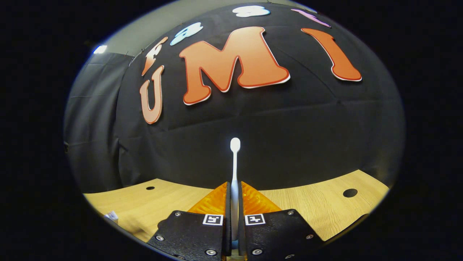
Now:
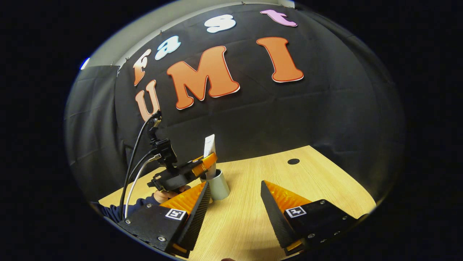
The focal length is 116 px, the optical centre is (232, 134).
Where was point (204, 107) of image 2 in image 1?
[228, 104]
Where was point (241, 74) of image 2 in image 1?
[291, 60]
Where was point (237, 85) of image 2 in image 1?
[286, 73]
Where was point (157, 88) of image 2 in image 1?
[164, 75]
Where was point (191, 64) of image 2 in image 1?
[214, 43]
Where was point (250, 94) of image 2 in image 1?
[303, 91]
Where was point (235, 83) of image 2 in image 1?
[283, 70]
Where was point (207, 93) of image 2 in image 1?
[235, 81]
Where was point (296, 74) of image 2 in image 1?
[355, 74]
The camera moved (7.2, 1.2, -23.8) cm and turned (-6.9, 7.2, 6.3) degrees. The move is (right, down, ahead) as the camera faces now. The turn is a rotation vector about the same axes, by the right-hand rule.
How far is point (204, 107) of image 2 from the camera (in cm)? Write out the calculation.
Same point in image 1: (228, 104)
Lens distortion: too large to triangulate
Depth by eye ≈ 56.3 cm
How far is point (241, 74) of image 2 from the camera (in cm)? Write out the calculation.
Same point in image 1: (291, 60)
Lens distortion: too large to triangulate
Depth by eye ≈ 46.5 cm
